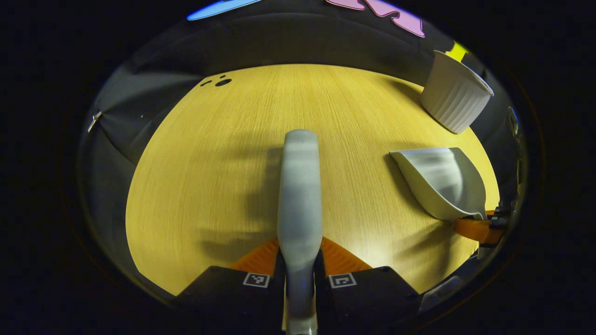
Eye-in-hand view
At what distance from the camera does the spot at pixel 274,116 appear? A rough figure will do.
Judging by eye, the spot at pixel 274,116 is 25 cm from the camera.

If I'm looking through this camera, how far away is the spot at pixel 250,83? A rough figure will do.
The z-distance from the camera to the spot at pixel 250,83 is 32 cm.

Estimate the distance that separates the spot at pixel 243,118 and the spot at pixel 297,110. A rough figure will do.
The Euclidean distance from the spot at pixel 243,118 to the spot at pixel 297,110 measures 10 cm.

